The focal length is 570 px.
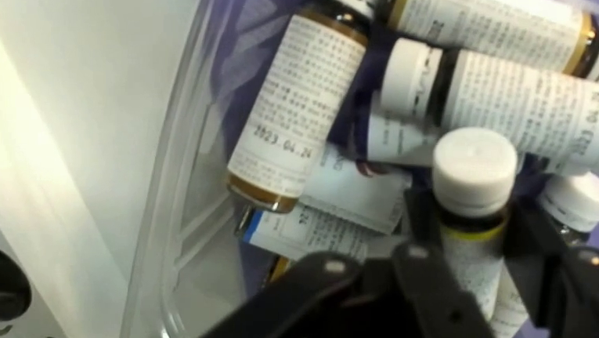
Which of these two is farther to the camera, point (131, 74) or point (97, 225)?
point (97, 225)

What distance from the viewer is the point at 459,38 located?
0.154 metres

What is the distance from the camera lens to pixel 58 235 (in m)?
0.233

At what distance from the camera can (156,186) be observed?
238mm

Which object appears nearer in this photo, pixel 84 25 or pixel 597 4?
pixel 597 4

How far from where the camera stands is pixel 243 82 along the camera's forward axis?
0.205m

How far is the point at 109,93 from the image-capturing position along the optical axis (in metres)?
0.221

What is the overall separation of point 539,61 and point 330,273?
0.085m

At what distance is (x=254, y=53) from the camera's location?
19.9 cm

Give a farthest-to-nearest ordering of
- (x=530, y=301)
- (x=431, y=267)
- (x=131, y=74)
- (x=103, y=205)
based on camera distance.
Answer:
(x=103, y=205), (x=131, y=74), (x=530, y=301), (x=431, y=267)

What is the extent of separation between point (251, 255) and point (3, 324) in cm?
9.6

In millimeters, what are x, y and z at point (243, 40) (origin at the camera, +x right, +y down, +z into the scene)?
(-18, -44, 198)

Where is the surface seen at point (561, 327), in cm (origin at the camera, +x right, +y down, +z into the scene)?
(6.0, 3.6, 12.6)

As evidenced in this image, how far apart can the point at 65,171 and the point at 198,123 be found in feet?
0.201

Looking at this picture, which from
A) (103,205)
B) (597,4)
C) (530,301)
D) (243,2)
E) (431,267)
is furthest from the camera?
(103,205)

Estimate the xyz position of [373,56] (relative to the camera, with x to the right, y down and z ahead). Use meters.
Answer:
(0.022, -0.034, 0.171)

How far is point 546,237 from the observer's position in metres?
0.136

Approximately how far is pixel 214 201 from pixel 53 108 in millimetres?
69

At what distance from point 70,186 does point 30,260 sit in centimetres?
3.5

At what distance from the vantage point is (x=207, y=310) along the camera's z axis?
267 millimetres

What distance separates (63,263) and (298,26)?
0.450 feet

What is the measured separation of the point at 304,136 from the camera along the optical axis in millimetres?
166

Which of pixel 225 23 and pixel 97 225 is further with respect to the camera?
pixel 97 225
